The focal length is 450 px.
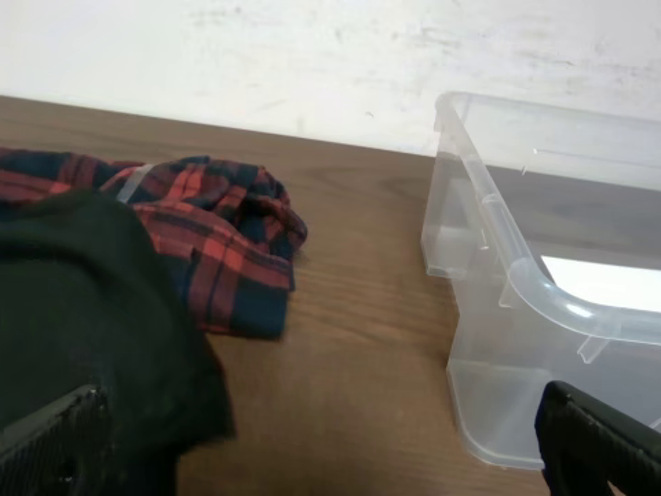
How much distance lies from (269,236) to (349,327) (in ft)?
0.32

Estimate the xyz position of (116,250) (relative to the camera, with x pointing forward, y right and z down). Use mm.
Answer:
(259, -126, 1)

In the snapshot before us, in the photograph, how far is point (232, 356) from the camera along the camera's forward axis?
0.978ft

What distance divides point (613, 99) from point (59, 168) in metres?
0.62

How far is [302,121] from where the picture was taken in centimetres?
60.3

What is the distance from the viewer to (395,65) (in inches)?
21.78

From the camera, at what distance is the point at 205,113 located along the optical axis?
606 millimetres

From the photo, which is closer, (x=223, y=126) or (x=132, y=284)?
(x=132, y=284)

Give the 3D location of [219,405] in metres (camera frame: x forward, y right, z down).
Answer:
(0.253, -0.063, 0.090)

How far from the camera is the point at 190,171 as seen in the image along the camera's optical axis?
364 millimetres

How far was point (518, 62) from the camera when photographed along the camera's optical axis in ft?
1.78

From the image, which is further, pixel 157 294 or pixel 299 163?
pixel 299 163

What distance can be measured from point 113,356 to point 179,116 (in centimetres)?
46.4

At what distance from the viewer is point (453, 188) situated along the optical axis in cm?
33.6

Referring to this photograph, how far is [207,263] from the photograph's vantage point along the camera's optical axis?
0.29 m

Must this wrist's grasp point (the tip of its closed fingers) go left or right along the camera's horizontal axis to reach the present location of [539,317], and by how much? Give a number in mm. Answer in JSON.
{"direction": "right", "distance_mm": 98}

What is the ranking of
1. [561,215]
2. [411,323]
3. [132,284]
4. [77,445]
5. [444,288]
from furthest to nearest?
[561,215] → [444,288] → [411,323] → [132,284] → [77,445]

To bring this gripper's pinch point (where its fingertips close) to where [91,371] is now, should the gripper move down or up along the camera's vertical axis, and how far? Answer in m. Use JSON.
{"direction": "down", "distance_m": 0.027}

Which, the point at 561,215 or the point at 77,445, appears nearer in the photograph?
the point at 77,445

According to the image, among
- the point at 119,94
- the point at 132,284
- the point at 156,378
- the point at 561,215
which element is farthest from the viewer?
the point at 119,94

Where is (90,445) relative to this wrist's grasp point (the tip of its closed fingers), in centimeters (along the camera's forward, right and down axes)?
(-0.5, -4.5, 0.7)

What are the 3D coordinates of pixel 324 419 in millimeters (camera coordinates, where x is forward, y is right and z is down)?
(269, -4, 103)

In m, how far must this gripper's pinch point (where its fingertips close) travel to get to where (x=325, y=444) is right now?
0.18

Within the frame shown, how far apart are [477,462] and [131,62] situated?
591mm

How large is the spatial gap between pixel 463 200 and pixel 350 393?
0.480 ft

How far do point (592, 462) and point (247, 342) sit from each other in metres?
0.26

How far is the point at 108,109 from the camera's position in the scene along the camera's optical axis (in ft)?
2.00
